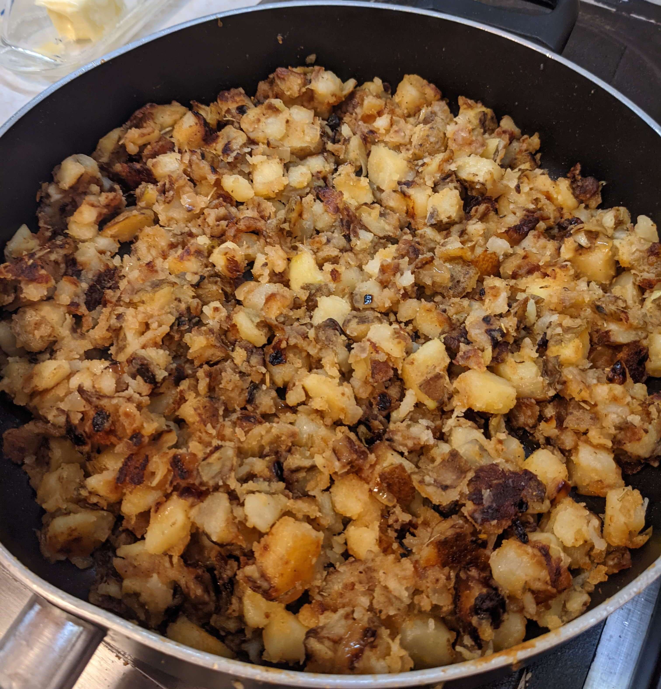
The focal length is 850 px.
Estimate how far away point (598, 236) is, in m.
0.418
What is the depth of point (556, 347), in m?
0.387
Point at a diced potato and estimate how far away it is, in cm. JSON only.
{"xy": [288, 556], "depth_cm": 32.2}
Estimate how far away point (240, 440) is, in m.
0.363
